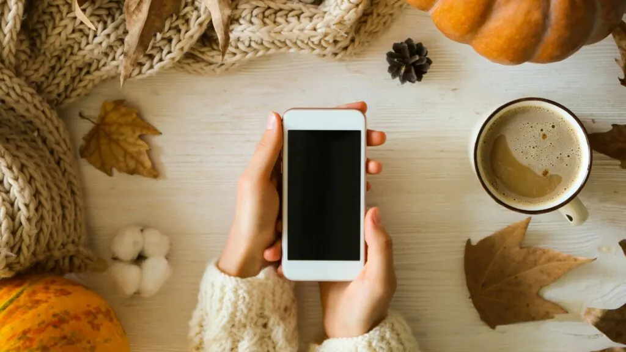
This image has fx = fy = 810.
> Estimate the white smartphone seen at (323, 194)'s real width, not how big it looks in the image. In inches, please. Leave out the unit.
2.6
> real length of the white smartphone seen at (323, 194) (inches)? Leave out the unit.
5.4
> depth from camera for the white smartphone seen at (323, 194)
In inches, please. Leave out the unit.
25.8
> Any idea how wide the white coffee mug seen at (569, 194) is (inches)? Leave out the unit.
3.6
> Does the pine cone seen at (408, 61) measure less than 2 in from side to side? Reply YES or NO.
YES
